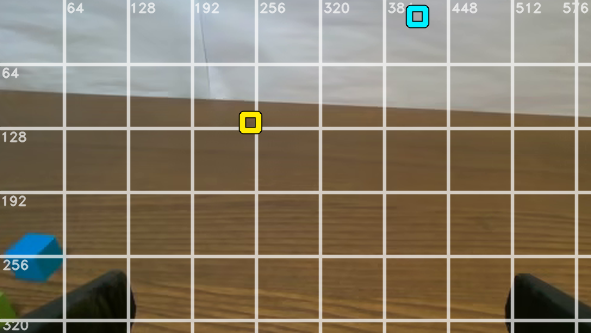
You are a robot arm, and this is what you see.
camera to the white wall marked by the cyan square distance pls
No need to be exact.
It's about 54 cm away.
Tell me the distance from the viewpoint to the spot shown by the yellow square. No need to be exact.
Looks like 58 cm.
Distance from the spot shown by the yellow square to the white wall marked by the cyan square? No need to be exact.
approx 28 cm
